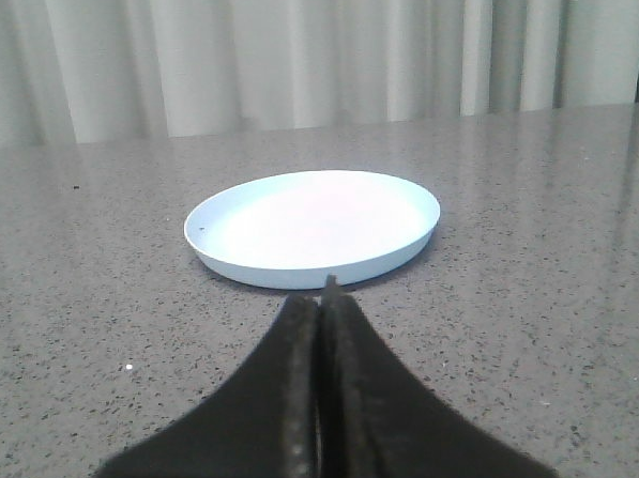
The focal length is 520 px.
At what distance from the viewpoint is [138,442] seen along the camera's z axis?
0.718 ft

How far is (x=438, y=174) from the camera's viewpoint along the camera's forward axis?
1.658 feet

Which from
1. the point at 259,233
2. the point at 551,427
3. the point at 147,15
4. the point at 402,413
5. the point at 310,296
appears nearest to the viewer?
the point at 402,413

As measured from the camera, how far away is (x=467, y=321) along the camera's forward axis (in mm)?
278

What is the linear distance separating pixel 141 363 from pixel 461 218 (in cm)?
25.3

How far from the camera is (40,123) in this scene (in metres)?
0.747

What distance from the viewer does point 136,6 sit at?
2.217ft

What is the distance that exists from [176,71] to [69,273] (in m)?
0.410

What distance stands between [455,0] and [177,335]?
59.4 centimetres

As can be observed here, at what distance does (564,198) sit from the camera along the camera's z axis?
1.383ft

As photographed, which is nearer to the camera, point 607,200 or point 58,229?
point 607,200

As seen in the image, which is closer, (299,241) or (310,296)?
(310,296)

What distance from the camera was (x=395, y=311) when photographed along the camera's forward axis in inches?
11.51

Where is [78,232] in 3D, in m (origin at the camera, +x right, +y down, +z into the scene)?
(-0.196, -0.006, 0.432)

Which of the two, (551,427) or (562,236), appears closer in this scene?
(551,427)

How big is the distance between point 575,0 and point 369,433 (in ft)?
2.596

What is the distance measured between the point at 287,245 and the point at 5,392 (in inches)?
7.41

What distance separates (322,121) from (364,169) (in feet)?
0.718

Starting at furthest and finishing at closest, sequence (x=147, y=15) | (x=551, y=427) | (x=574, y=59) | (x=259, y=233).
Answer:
1. (x=574, y=59)
2. (x=147, y=15)
3. (x=259, y=233)
4. (x=551, y=427)

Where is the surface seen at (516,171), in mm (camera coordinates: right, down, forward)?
(186, -64, 493)

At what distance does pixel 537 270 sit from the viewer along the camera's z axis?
12.60 inches

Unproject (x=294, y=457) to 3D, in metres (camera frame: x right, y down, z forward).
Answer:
(-0.003, 0.025, 0.062)

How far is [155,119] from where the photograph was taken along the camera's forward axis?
74.0cm
